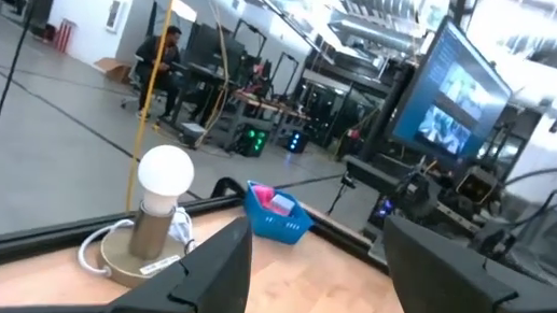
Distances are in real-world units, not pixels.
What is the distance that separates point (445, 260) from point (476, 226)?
55.5cm

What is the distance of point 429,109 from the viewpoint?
3.915ft

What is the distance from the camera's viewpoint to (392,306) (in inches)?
23.46

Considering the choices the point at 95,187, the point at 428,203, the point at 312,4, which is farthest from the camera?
the point at 312,4

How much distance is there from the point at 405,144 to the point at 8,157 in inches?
92.41

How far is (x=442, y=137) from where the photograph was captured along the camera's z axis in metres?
1.301

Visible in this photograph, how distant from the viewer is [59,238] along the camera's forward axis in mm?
391

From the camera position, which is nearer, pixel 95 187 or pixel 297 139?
pixel 95 187

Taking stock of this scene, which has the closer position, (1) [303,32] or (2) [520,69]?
(2) [520,69]

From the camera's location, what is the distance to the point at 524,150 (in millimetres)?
4132

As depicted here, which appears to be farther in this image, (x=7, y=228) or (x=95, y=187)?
(x=95, y=187)

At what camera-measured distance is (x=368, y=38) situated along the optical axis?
16.857ft

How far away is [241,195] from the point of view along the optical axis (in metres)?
0.761

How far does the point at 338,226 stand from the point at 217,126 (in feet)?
11.845

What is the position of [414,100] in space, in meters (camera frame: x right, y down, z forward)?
(0.442, -0.182, 1.132)

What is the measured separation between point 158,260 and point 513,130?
15.748 ft

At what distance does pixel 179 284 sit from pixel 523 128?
5.002 metres

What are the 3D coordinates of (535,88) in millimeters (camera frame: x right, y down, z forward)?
(2945, -776, 3929)

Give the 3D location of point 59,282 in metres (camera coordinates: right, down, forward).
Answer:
(-0.219, 0.127, 0.346)

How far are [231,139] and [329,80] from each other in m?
1.935

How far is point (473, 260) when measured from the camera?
7.2 centimetres

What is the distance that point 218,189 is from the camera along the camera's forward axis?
0.780m

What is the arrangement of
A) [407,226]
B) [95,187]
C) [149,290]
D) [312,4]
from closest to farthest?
1. [149,290]
2. [407,226]
3. [95,187]
4. [312,4]
